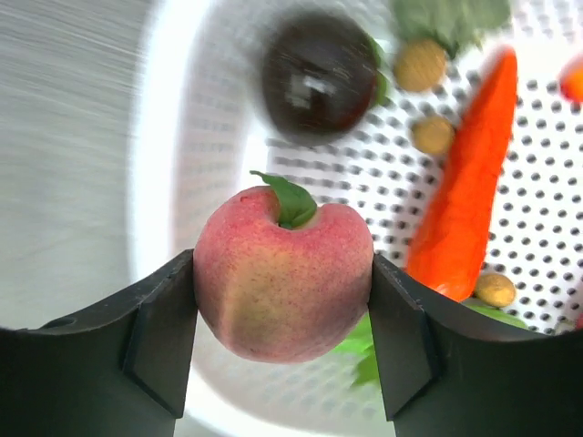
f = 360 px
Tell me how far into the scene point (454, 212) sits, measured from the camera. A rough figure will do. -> About 8 inches from the camera.
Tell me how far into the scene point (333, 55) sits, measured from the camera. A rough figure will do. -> About 6 inches from the camera.
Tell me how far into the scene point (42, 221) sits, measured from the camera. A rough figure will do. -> About 10 inches from the camera.
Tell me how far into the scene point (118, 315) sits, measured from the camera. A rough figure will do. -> About 3 inches from the camera.
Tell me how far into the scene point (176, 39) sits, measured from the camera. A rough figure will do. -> About 5 inches from the camera.
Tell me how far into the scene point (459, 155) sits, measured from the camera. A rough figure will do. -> About 8 inches from the camera.
